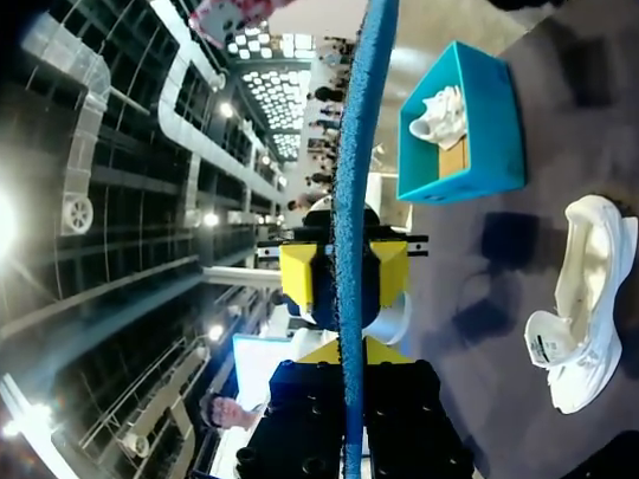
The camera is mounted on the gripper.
Query: Depth estimate for the spot at pixel <447, 72>, please.
Result: 42.0cm
Query: Can you tell how far the teal shoebox @ <494, 134> is from the camera?
Result: 32.5cm
Query: Could you figure out which of the spot at pixel <433, 149> and the spot at pixel <548, 327> is farther away?
Result: The spot at pixel <433, 149>
Query: Can you tell how far the spot at pixel <207, 433> is from the camera?
Result: 551.9cm
Query: Measure the teal shoebox @ <494, 134> to the spot at pixel <548, 327>, straight line.
Result: 32.9cm
Query: Please report the distance between the lens and the spot at pixel <245, 336>.
Result: 197.5cm
